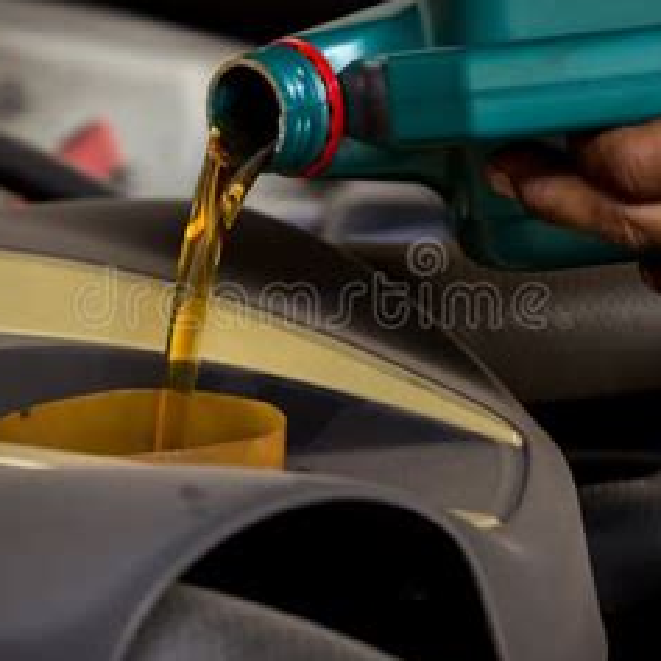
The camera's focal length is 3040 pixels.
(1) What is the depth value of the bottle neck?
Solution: Somewhere near 93.1 centimetres.
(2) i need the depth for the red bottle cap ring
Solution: The camera is 93.4 centimetres from the red bottle cap ring.
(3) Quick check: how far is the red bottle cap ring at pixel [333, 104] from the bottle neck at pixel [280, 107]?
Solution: I'd say 1.6 centimetres.
